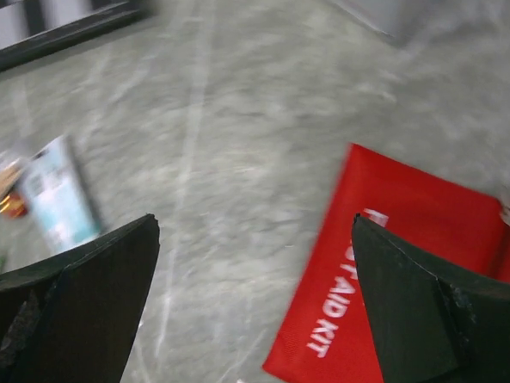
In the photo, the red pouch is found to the right of the gripper.
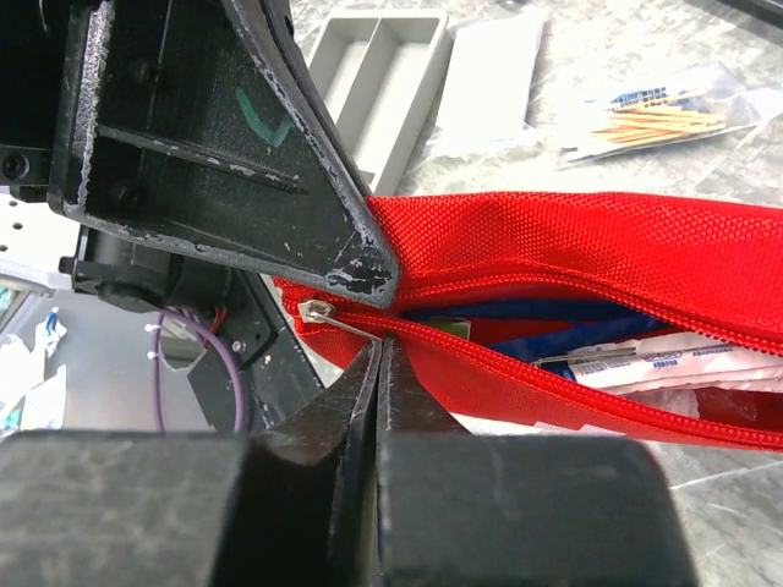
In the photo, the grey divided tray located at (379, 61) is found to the left of the gripper.
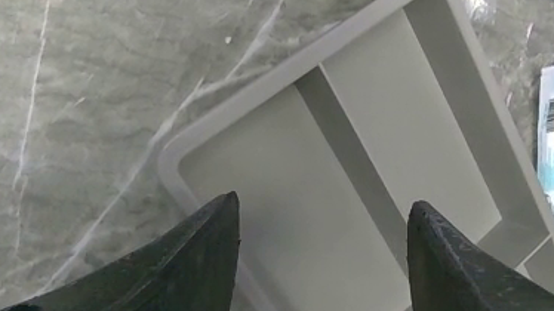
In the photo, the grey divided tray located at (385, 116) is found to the right of the gripper.
